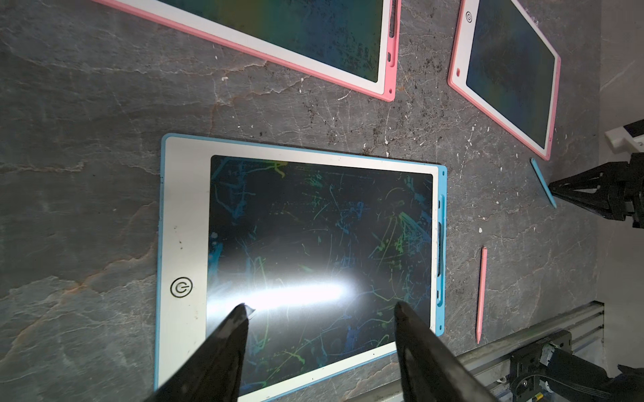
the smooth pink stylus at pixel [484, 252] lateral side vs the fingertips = right
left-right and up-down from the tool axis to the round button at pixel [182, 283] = left: 94 millimetres and down: 31 millimetres
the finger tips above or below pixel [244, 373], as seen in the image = above
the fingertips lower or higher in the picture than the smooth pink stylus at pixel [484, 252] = lower
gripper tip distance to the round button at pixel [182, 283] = 110 millimetres
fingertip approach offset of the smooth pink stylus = 178 millimetres
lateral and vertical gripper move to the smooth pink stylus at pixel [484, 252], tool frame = right: 222 millimetres and down: 116 millimetres
